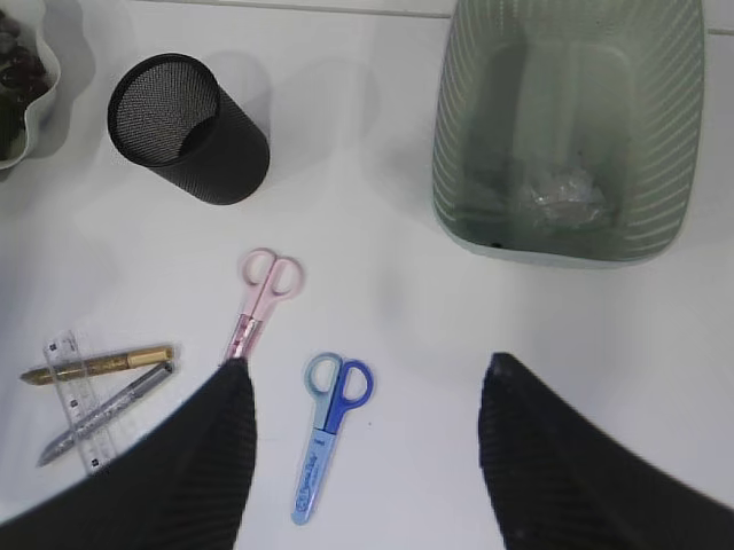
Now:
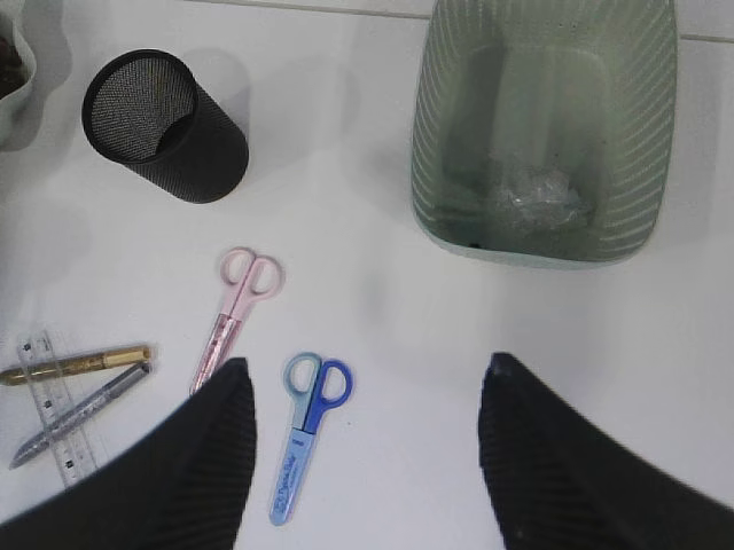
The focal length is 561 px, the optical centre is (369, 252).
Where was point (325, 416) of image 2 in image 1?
[345, 416]
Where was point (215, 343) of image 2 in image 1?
[236, 343]
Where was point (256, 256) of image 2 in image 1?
[277, 256]
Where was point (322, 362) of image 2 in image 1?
[343, 362]
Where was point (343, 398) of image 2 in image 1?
[364, 398]
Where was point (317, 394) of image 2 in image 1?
[338, 394]
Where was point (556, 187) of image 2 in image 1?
[580, 185]
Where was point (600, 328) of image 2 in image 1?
[626, 329]
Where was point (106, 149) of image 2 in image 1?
[130, 152]
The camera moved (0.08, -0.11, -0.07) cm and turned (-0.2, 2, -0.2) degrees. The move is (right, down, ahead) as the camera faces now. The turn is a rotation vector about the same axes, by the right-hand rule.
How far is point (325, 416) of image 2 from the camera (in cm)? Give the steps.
In image 1: (345, 416)
Lens distortion: small
With the camera's turn undone = (345, 416) rotated by (0.2, -2, 0.2) degrees = (325, 414)
Parallax in y = 414 - 416 = -2 px, too small to triangulate
Depth by eye ~ 42.7 cm
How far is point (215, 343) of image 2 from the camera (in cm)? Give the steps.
In image 1: (236, 343)
Lens distortion: small
With the camera's turn undone = (236, 343) rotated by (0.2, -2, 0.2) degrees = (215, 341)
Parallax in y = 341 - 343 = -2 px, too small to triangulate
Depth by eye ~ 44.8 cm
